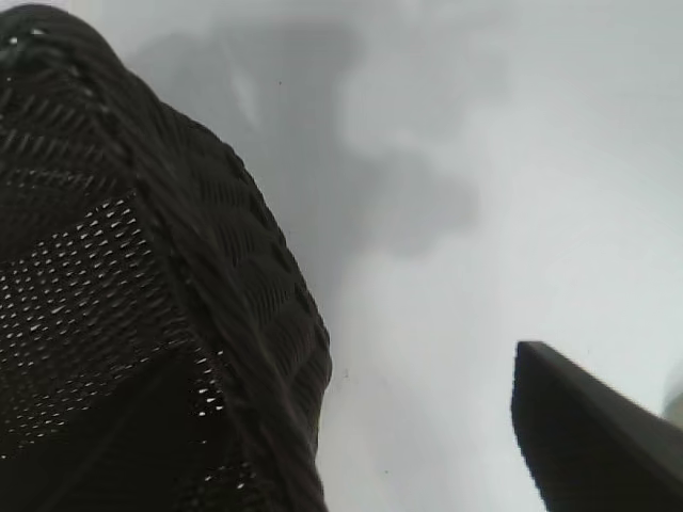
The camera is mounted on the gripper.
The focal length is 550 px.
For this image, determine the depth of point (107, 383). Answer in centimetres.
~28.2 centimetres
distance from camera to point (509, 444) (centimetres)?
~30.8 centimetres
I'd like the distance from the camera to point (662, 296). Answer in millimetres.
~287 millimetres
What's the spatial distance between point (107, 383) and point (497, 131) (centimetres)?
~25.3 centimetres
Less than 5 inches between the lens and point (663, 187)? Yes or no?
no
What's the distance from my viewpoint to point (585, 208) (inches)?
~11.9 inches
